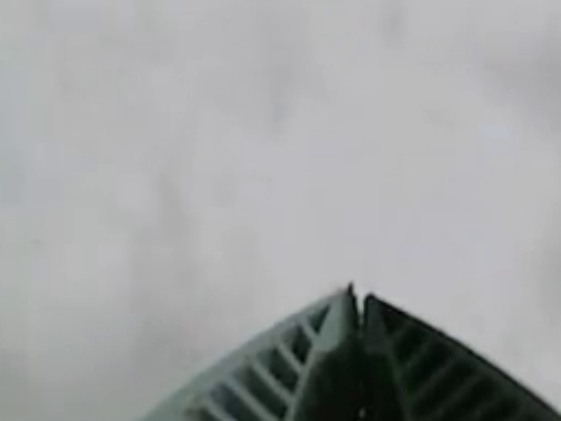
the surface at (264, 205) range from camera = 16.3 cm
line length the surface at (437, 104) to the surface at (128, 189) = 5.3 cm
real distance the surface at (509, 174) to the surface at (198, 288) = 5.3 cm
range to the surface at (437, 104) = 16.1 cm
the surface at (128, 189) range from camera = 16.8 cm
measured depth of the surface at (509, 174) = 15.6 cm
